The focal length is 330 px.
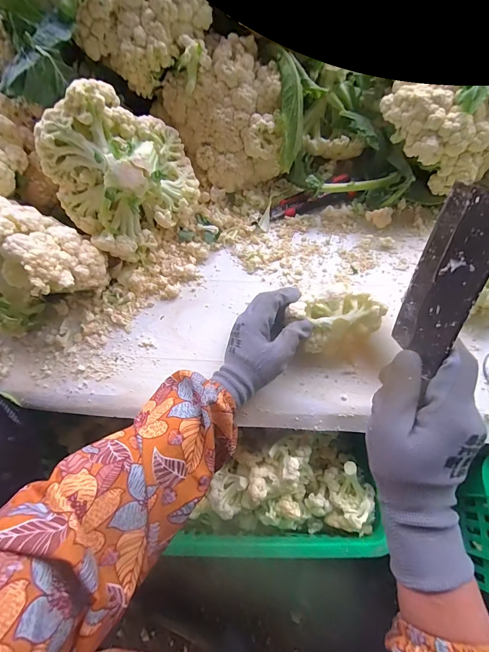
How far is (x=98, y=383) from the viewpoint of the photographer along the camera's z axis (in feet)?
1.512

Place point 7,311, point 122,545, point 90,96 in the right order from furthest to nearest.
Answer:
point 7,311, point 90,96, point 122,545

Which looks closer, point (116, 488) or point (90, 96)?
point (116, 488)

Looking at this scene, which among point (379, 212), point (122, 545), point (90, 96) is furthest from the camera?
point (379, 212)

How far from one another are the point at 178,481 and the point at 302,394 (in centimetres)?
18.2

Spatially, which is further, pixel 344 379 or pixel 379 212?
pixel 379 212

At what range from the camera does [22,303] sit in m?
0.458

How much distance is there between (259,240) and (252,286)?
0.082m

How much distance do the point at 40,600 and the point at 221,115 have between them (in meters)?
0.557

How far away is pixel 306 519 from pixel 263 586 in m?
0.278

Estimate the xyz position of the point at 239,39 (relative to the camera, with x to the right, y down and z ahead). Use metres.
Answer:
(-0.007, -0.398, 0.449)

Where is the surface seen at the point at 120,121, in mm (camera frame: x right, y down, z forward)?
(-164, -271, 433)

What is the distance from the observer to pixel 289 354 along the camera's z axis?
1.276 ft

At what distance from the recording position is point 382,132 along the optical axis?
0.518 m

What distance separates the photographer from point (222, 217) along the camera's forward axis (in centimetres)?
52.9

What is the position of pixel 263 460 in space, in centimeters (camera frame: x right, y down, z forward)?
(2.7, 18.6, 46.7)

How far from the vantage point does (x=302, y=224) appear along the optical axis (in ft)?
1.735

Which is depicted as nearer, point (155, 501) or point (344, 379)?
point (155, 501)

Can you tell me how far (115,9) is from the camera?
429 mm

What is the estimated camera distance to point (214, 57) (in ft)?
1.501

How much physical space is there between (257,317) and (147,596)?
23.67 inches

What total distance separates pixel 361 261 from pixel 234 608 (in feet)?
2.174

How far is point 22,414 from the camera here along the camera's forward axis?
0.452 m
